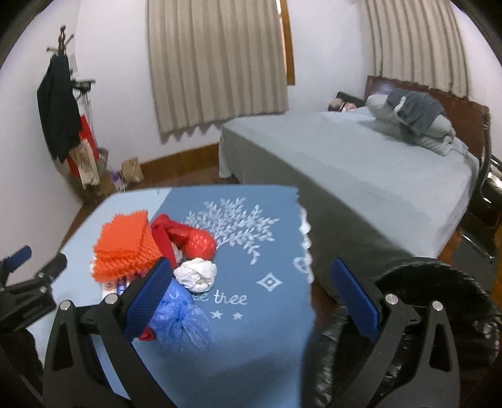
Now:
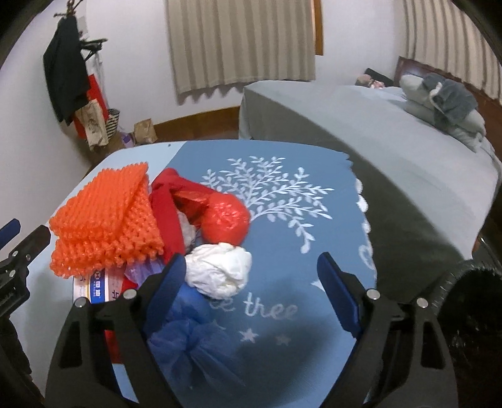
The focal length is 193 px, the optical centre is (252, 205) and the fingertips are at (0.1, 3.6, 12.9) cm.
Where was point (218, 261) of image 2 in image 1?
[195, 267]
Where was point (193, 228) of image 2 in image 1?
[181, 252]
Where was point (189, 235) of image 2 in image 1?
[179, 256]
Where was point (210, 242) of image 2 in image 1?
[191, 259]
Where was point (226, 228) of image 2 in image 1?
[200, 250]
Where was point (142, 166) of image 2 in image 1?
[144, 212]
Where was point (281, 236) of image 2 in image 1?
[238, 254]
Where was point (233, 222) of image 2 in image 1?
[204, 246]
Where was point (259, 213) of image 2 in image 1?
[224, 241]
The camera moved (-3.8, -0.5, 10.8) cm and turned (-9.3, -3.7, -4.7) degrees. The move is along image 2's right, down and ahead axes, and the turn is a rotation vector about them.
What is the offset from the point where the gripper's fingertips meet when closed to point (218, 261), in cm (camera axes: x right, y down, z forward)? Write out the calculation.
Match in image 1: (195, 267)
Lens distortion: too large to triangulate
Estimated depth ≈ 12.8 cm
Right of the camera = (x - centre x) · depth / focal length = (218 - 252) · 12.8 / 193 = -2.3 cm
Down from the camera = (y - centre y) · depth / focal length = (261 - 205) · 12.8 / 193 = 3.7 cm
Offset = (right, down, depth) - fingertips = (-2.3, 3.7, 12.8) - (0.1, 3.6, 12.9) = (-2.4, 0.1, -0.1) cm
Would closing now pinch that exact spot? maybe
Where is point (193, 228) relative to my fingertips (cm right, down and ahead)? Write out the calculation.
Match in image 1: (181, 252)
Lens distortion: too large to triangulate
Estimated depth ≈ 18.0 cm
Right of the camera ≈ -5.7 cm
Down from the camera ≈ 2.2 cm
Offset = (right, down, depth) - fingertips = (-5.7, 2.2, 18.0) - (0.1, 3.6, 12.9) = (-5.8, -1.4, 5.1) cm
Would closing now pinch that exact spot? no
